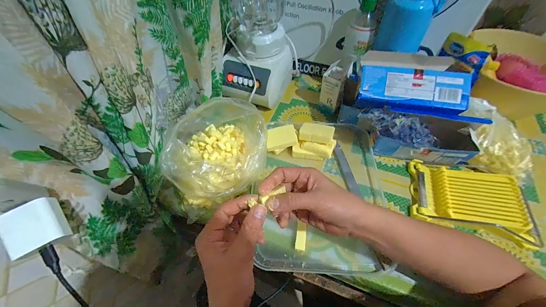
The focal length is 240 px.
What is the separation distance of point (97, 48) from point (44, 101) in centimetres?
6.6

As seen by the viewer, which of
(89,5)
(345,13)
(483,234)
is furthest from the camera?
(345,13)

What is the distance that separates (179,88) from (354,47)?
1.231 feet

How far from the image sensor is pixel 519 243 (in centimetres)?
38.5

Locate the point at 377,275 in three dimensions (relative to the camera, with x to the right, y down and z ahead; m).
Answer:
(0.161, 0.188, 0.361)

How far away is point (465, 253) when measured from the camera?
0.961ft

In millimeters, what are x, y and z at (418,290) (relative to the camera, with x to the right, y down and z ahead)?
(223, 210, 361)

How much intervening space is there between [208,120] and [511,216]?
0.534 meters

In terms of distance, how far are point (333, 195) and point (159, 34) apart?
30.8 centimetres

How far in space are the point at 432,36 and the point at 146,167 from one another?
2.053ft

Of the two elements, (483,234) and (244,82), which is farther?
(244,82)

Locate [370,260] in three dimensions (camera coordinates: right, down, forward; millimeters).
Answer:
(155, 170, 374)

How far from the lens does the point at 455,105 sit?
39.6 cm

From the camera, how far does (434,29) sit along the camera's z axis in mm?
508

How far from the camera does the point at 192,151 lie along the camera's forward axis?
1.387 ft

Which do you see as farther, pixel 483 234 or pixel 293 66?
pixel 293 66

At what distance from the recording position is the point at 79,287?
34.6 centimetres

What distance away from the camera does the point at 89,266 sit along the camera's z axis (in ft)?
1.171

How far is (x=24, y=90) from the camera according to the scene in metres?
0.174

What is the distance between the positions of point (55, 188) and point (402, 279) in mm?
490

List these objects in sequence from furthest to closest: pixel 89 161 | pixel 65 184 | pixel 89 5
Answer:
1. pixel 65 184
2. pixel 89 161
3. pixel 89 5

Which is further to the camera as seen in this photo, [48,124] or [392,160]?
[392,160]

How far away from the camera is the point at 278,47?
537mm
